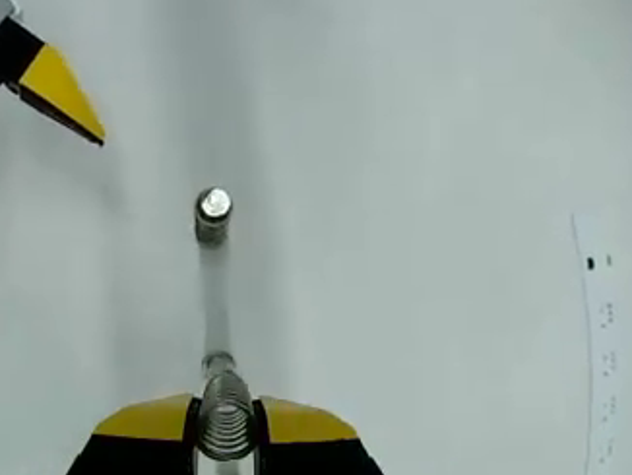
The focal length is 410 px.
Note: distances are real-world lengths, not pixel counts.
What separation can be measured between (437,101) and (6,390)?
0.32 metres

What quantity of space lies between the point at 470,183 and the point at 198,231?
0.594 ft

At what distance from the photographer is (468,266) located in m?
0.25

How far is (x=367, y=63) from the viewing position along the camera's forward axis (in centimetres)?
26.2

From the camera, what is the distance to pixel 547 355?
261 mm

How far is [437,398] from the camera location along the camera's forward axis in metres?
0.23

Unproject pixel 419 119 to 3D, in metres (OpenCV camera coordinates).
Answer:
(0.073, -0.077, 0.264)

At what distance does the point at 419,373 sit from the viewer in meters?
0.23

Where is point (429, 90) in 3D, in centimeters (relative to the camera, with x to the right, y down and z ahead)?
(8.5, -10.2, 27.3)

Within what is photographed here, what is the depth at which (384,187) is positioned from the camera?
0.24 metres

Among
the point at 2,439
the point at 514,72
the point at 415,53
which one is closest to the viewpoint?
the point at 2,439

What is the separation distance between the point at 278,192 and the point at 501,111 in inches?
7.75

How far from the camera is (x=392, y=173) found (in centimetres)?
24.8

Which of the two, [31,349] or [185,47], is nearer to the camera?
[31,349]

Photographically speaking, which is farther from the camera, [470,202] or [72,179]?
[470,202]

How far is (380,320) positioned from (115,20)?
25.0 centimetres

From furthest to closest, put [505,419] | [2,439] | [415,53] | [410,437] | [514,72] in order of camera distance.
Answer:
[514,72] → [415,53] → [505,419] → [410,437] → [2,439]

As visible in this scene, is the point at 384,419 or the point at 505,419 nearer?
the point at 384,419

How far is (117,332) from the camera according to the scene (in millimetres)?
185

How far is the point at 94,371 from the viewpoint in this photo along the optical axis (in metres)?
0.18

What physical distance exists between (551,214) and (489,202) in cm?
7.0

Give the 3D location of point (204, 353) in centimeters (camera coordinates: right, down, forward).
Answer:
(-5.4, 5.9, 19.6)

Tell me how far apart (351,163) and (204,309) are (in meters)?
0.12
